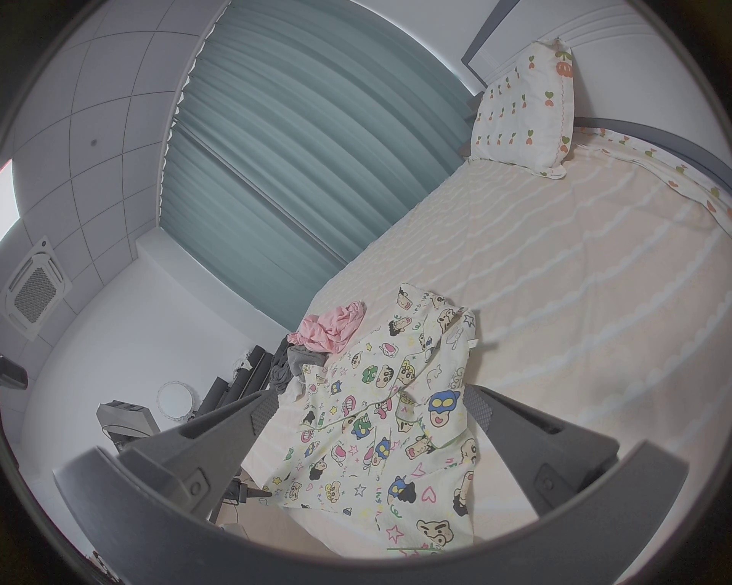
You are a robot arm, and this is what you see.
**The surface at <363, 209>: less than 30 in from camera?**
No

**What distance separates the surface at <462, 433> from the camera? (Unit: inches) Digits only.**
8.0

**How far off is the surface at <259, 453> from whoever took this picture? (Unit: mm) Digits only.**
607

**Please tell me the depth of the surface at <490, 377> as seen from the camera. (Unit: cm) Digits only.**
23.8

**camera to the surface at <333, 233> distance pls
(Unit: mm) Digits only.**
1730

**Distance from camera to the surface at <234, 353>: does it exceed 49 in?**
Yes

